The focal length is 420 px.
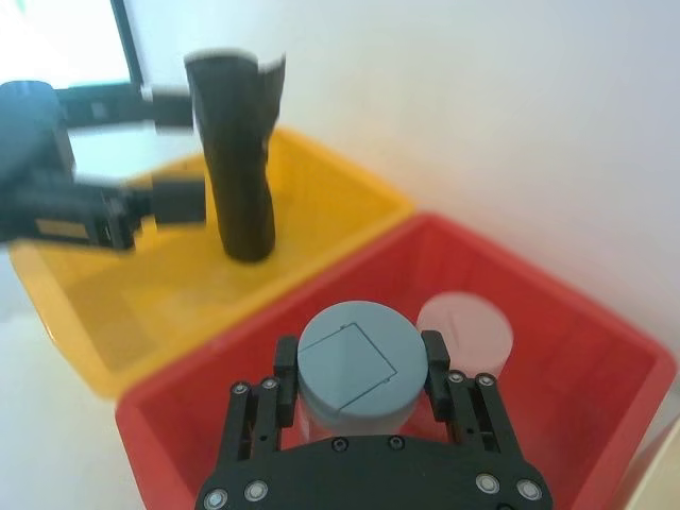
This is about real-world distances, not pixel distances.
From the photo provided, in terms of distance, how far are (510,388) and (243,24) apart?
44.9 centimetres

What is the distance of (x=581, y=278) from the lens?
30.7 centimetres

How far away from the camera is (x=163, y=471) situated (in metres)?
0.164

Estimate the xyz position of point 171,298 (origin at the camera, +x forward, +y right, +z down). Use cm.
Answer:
(31.3, -12.8, 3.2)

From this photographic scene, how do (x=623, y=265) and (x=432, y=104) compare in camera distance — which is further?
(x=432, y=104)

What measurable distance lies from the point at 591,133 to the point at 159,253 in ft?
1.066

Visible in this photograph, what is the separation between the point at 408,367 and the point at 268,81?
0.205 meters

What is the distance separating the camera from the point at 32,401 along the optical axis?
0.782ft

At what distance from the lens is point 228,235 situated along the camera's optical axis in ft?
1.068

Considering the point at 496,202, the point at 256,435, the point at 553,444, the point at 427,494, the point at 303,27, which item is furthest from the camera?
the point at 303,27

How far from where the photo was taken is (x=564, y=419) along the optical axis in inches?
10.11

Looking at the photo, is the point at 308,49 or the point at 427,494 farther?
the point at 308,49

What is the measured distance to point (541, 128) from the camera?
0.949ft

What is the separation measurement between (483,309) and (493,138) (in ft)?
0.564

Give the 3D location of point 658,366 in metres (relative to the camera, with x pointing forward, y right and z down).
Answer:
(0.213, 0.163, 0.057)

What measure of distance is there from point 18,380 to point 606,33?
39.9cm

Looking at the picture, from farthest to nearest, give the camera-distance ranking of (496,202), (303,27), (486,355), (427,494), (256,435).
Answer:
(303,27)
(496,202)
(486,355)
(256,435)
(427,494)

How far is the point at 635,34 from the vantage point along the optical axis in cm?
22.7

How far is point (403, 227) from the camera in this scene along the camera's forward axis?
0.292 m

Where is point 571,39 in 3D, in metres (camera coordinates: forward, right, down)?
(0.251, 0.139, -0.131)

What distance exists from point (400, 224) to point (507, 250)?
0.240 feet

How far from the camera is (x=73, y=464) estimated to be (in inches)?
8.51

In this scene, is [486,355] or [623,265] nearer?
[486,355]
